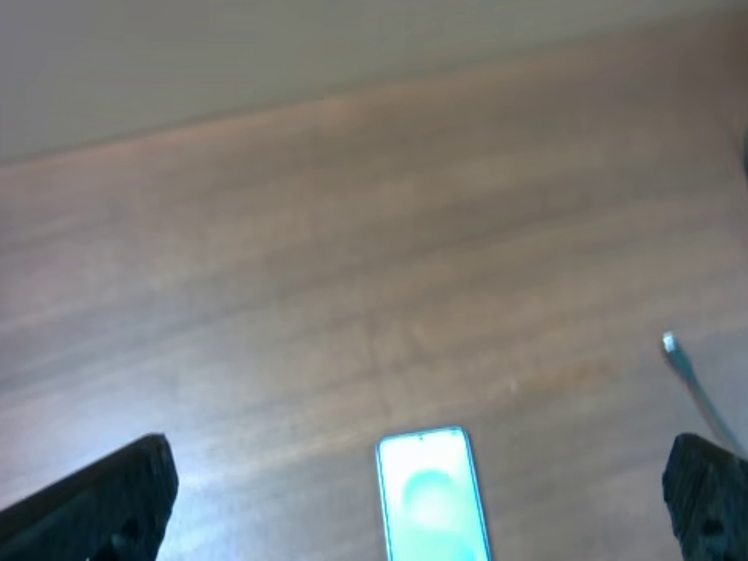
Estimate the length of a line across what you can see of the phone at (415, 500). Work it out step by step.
Real size ≈ 7.1 cm
Edges: (382, 505), (478, 492)
Apparent size = sqrt((478 - 382)^2 + (505 - 492)^2) = 97 px
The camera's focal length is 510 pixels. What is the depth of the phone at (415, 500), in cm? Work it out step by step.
Depth = focal length * real size / apparent size = 510 * 7.1 / 97 = 37.3 cm
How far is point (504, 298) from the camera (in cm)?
45.5
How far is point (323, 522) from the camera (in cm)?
36.9
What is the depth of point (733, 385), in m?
0.417
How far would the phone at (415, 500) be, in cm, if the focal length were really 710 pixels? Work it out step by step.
Depth = focal length * real size / apparent size = 710 * 7.1 / 97 = 52.0 cm
